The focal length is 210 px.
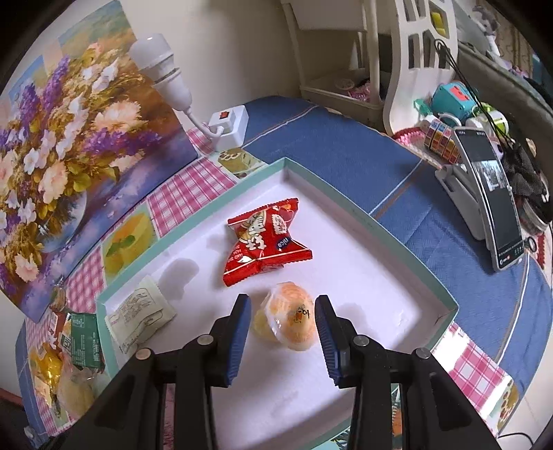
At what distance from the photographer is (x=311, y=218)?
216mm

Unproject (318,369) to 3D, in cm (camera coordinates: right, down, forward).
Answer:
(2.9, 9.7, 14.2)

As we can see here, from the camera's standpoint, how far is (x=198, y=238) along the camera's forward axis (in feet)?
0.754

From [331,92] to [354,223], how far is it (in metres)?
0.358

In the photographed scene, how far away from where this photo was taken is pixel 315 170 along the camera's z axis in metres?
0.254

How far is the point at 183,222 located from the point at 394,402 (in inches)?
10.29

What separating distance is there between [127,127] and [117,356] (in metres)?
0.323

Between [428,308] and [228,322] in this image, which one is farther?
[428,308]

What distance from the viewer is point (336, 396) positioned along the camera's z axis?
12.8 cm

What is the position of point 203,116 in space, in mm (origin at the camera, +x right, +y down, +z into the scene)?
(-169, -279, 385)

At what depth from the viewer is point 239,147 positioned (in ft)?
1.043

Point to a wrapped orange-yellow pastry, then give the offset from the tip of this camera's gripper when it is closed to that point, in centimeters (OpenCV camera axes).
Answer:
(289, 320), offset (0.4, 1.1, -0.4)

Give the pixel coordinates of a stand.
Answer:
(464, 200)

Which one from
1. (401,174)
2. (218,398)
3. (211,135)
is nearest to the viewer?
(218,398)

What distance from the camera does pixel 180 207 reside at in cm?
26.8

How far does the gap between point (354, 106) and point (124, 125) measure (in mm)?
426

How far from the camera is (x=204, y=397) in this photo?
0.157ft

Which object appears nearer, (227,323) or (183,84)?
(227,323)

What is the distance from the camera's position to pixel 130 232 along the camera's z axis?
0.269m
